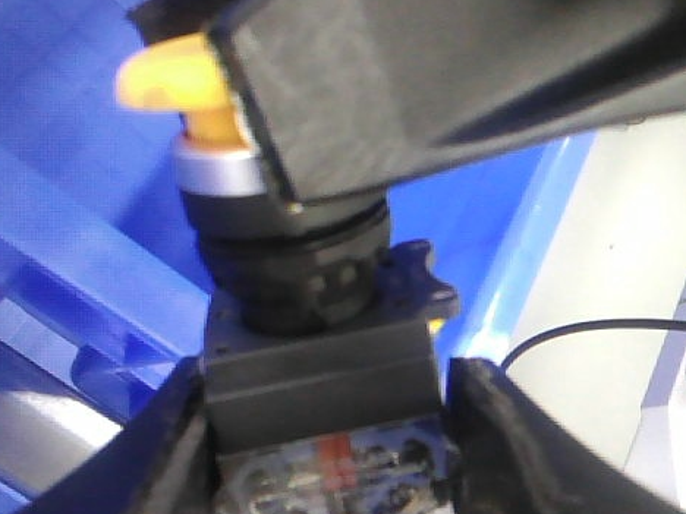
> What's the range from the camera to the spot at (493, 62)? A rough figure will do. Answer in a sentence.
From where the picture was taken, the spot at (493, 62) is about 7cm away.
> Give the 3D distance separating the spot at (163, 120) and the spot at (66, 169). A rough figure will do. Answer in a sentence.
The direct distance between the spot at (163, 120) and the spot at (66, 169) works out to 5cm.
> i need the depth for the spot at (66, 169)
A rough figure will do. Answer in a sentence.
Looking through the camera, the spot at (66, 169) is about 30cm away.
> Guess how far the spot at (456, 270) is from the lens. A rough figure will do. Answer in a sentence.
The depth of the spot at (456, 270) is 22cm.
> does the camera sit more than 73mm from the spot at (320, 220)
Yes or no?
Yes
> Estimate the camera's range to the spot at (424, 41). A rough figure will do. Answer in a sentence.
Along the camera's viewing axis, the spot at (424, 41) is 7cm out.
